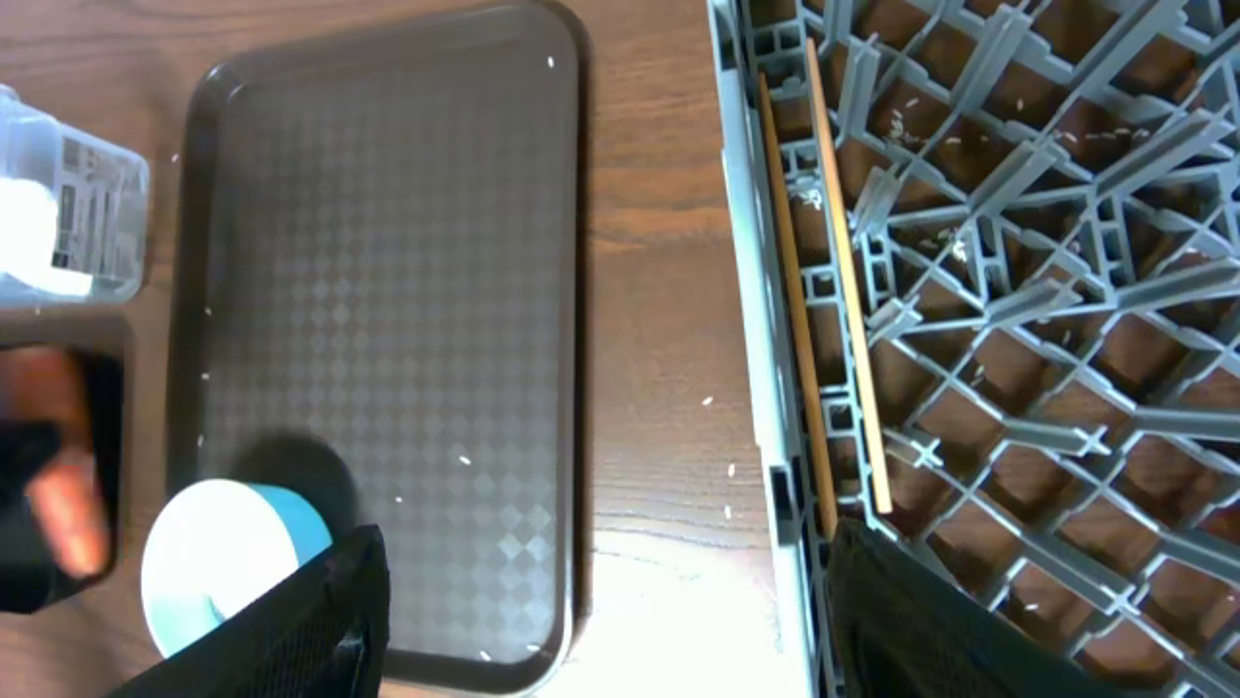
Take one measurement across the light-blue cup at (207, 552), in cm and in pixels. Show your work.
True span ≈ 12.5 cm
Edge pixels: (142, 599), (292, 493)
Span in pixels = √((292 − 142)² + (599 − 493)²) = 184 px
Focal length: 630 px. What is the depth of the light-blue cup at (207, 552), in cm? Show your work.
Depth = focal length × true span ÷ span in pixels = 630 × 12.5 ÷ 184 = 42.8 cm
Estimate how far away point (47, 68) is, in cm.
51.7
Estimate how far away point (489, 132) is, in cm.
39.5
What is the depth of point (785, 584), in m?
0.234
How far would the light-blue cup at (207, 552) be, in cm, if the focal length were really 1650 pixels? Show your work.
Depth = focal length × true span ÷ span in pixels = 1650 × 12.5 ÷ 184 = 112.1 cm
